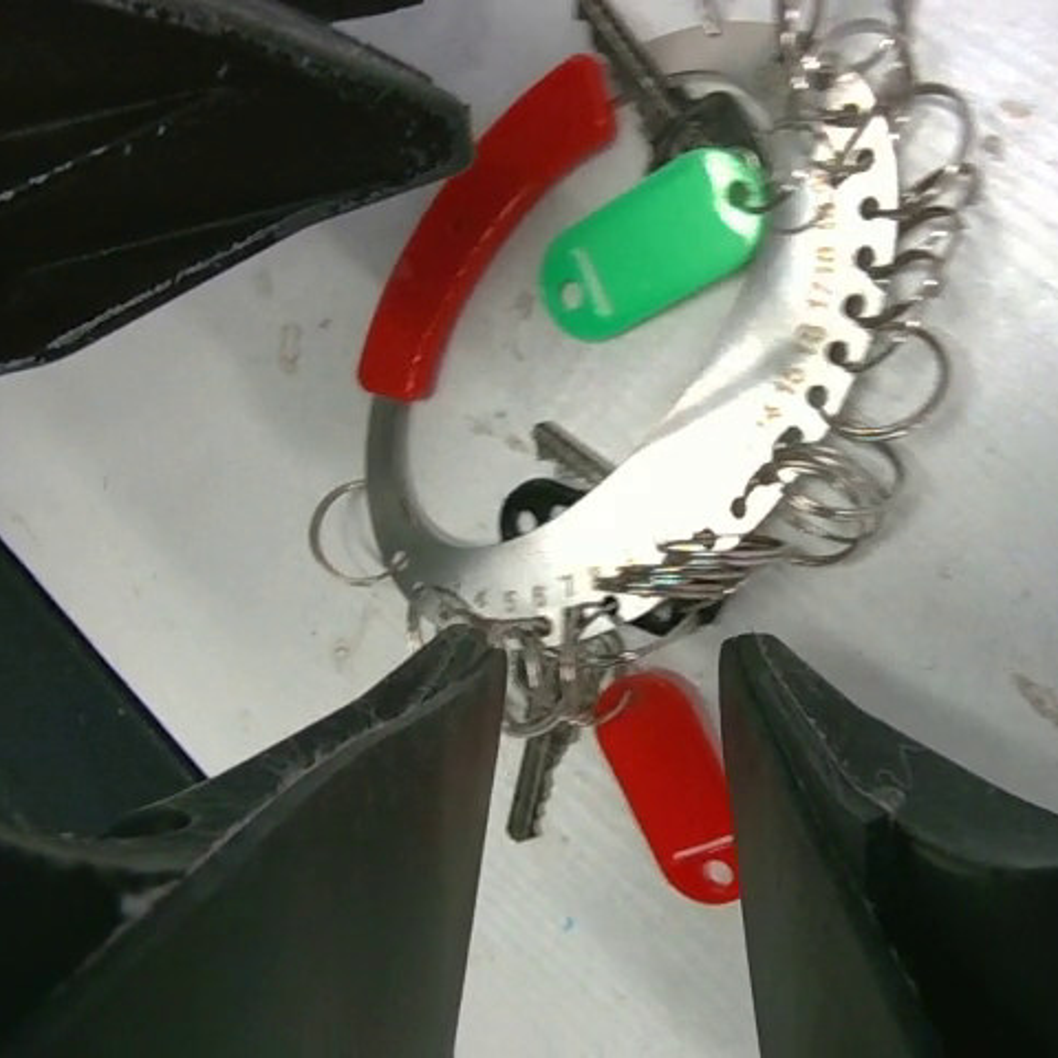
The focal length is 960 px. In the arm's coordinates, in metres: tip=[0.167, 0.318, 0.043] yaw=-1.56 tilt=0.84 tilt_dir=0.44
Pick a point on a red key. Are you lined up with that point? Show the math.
Red key: at (655, 739)
Going straight down, the gripper lands at: (688, 602)
Offset right in the image ≈ -0.007 m
Offset up in the image ≈ -0.028 m
Image right, in the arm's axes = (cos(yaw), sin(yaw)) = (cos(-1.56), sin(-1.56)) = (0.011, -1.000)
Image up, in the arm's axes = (-sin(yaw), cos(yaw)) = (1.000, 0.011)
Move = offset right * image right + offset up * image up = -0.007 * (0.011, -1.000) + (-0.028) * (1.000, 0.011) = (-0.028, 0.007) m
Target = tip + move = (0.167, 0.318) + (-0.028, 0.007) = (0.139, 0.325) m
Length of the move = sqrt((-0.028)^2 + 0.007^2) = 0.029 m
Lined up (within 0.02 m)? 0.029 >= 0.02, so no
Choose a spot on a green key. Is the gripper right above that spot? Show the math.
Green key: at (668, 236)
Going straight down, the gripper lands at: (688, 602)
Offset right in the image ≈ -0.004 m
Offset up in the image ≈ 0.067 m
Image right, in the arm's axes = (cos(yaw), sin(yaw)) = (cos(-1.56), sin(-1.56)) = (0.011, -1.000)
Image up, in the arm's axes = (-sin(yaw), cos(yaw)) = (1.000, 0.011)
Move = offset right * image right + offset up * image up = -0.004 * (0.011, -1.000) + 0.067 * (1.000, 0.011) = (0.067, 0.005) m
Target = tip + move = (0.167, 0.318) + (0.067, 0.005) = (0.234, 0.323) m
Length of the move = sqrt(0.067^2 + 0.005^2) = 0.067 m
Lined up (within 0.02 m)? 0.067 >= 0.02, so no
